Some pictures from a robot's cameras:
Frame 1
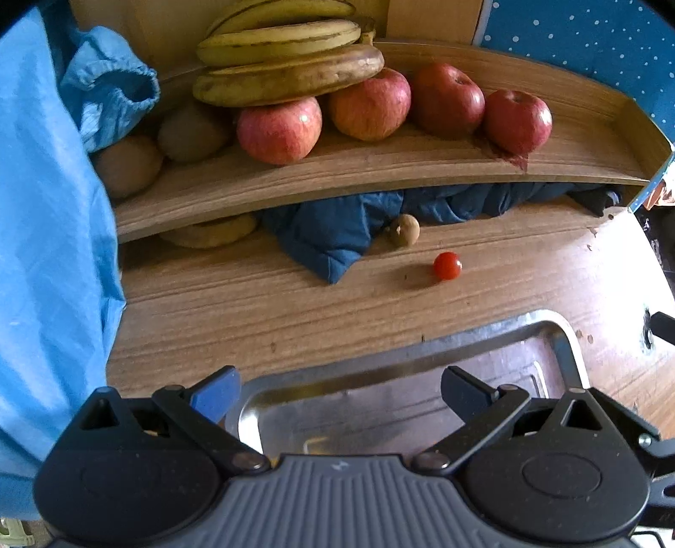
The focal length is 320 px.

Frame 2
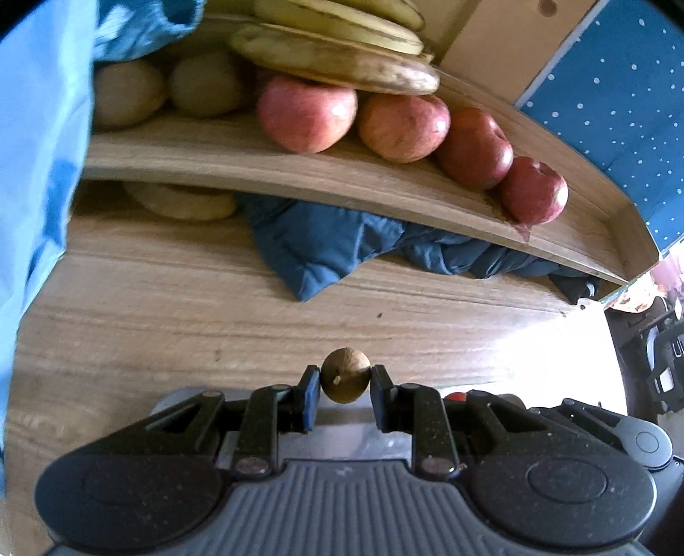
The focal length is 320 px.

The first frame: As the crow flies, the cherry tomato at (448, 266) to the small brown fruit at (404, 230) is 1.9 inches.
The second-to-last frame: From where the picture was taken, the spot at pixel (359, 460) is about 2.3 inches away.
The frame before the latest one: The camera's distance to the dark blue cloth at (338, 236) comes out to 9.9 inches.
